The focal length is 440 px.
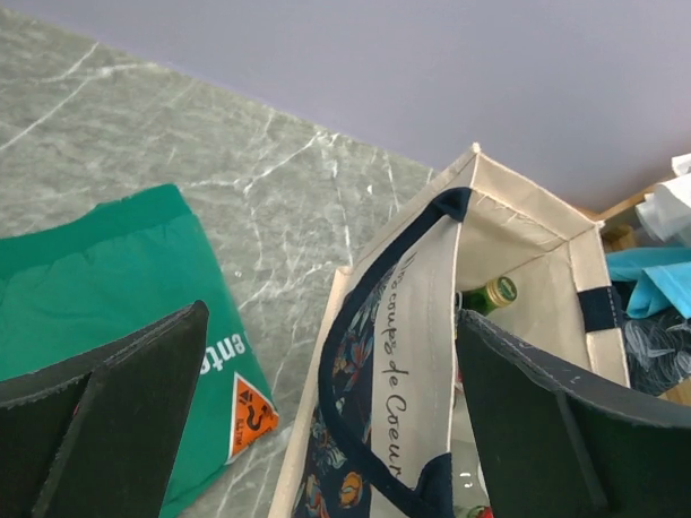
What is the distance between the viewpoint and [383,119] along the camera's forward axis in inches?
26.37

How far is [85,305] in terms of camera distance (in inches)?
14.31

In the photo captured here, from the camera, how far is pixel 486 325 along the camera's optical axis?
4.93 inches

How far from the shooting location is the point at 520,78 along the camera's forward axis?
613 mm

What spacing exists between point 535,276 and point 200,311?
370 millimetres

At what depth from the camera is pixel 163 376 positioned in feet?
0.373

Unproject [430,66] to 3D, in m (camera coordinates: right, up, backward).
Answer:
(0.114, 0.260, -0.595)

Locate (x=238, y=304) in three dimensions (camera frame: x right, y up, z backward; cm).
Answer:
(-11.7, -5.0, -48.2)

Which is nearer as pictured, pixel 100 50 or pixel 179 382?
pixel 179 382

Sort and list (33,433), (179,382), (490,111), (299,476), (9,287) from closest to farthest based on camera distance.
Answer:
(33,433)
(179,382)
(9,287)
(299,476)
(490,111)

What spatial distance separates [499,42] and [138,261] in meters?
0.506

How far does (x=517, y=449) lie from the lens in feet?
0.313

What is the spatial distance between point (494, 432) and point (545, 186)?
79.0 cm

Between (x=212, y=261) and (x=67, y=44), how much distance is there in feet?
1.111

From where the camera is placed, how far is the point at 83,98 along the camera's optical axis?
1.653 ft

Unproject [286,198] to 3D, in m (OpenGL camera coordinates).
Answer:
(-0.076, 0.079, -0.579)

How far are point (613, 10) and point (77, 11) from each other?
0.643 meters

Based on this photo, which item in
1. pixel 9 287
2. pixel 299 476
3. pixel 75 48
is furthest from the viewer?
pixel 75 48

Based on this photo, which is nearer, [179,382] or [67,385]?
[67,385]

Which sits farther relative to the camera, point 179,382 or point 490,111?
point 490,111

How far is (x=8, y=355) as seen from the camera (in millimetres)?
330

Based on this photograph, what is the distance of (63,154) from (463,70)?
1.636ft

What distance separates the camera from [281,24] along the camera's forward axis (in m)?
0.544
